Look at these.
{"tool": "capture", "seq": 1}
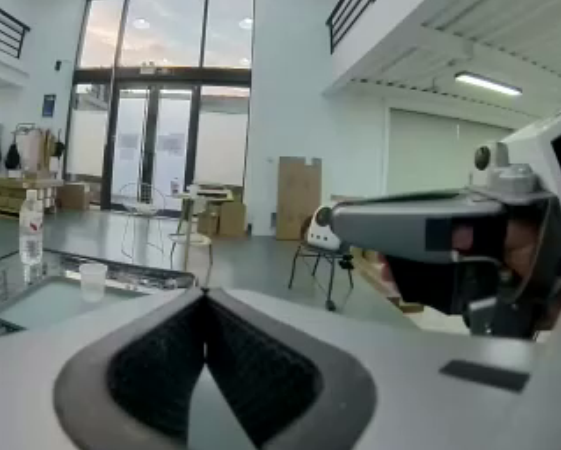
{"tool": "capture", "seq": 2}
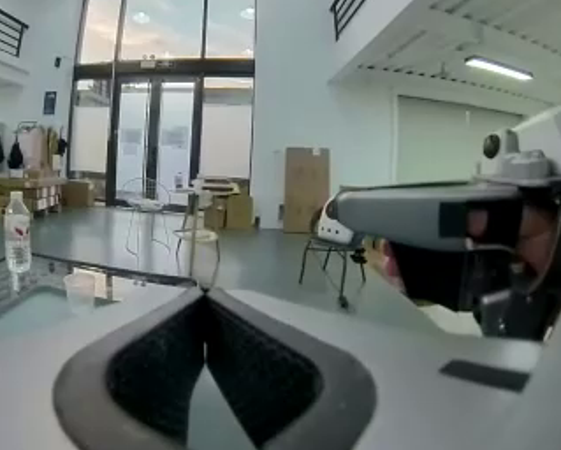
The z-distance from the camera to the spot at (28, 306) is 0.4m.
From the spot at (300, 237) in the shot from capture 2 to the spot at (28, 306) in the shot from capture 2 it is 3.5m.
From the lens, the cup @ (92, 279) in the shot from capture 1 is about 0.5m away.
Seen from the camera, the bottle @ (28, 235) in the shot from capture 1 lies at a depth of 0.5m.
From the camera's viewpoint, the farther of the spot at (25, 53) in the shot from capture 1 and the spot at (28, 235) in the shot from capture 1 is the spot at (25, 53) in the shot from capture 1.
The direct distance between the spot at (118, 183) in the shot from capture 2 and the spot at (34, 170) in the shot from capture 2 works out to 1.5m.
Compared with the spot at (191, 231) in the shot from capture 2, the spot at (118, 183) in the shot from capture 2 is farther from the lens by 1.5m.
